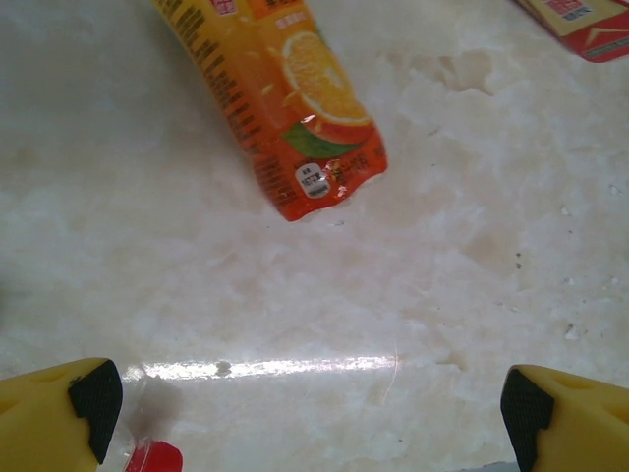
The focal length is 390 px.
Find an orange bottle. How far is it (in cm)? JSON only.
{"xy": [295, 128], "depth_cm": 15.5}
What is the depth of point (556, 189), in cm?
27.6
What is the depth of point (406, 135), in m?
0.235
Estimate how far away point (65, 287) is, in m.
0.188
